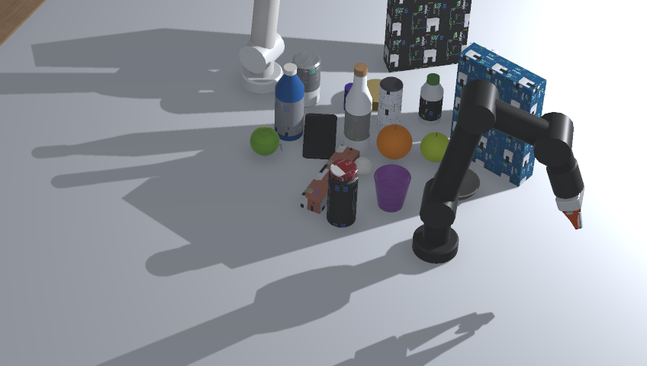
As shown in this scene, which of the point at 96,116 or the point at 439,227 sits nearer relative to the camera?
the point at 439,227

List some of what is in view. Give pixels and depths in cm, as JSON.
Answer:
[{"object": "bottle", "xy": [289, 104], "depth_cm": 395.6}, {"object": "jar", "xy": [342, 193], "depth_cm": 374.6}]

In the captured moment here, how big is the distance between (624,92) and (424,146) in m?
0.564

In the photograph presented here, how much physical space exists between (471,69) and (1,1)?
1.261m

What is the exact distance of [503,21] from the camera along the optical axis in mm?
4393

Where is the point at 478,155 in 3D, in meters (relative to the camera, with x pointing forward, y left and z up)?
(3.974, -0.350, 0.063)

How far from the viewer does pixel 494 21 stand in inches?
172.91

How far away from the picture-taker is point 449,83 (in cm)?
420.4

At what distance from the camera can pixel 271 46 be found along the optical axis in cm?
409.1

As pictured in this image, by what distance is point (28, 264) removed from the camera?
12.169ft

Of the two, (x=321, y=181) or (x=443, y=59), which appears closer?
(x=321, y=181)

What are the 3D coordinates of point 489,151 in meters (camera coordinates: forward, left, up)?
(3.941, -0.373, 0.071)

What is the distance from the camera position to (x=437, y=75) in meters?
4.026

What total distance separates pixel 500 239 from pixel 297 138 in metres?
0.545

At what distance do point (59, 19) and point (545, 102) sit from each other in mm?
1211

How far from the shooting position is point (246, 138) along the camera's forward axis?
13.228 feet

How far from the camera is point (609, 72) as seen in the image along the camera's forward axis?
4.257 m
